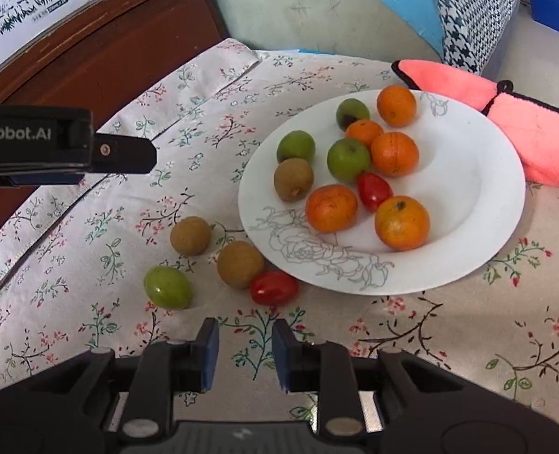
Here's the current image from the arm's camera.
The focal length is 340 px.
In this image, the depth of the white plate @ [478, 211] is roughly 0.185 m.
The vector from the brown kiwi @ [292, 179] to the green fruit @ [168, 285] has a length of 0.106 m.
The green fruit @ [168, 285] appears at a camera distance of 0.201 m.
The estimated depth of point [290, 303] from the camera is 0.194 m.
Between point [334, 305] and the brown kiwi @ [292, 179], the more distant from the lens is the brown kiwi @ [292, 179].
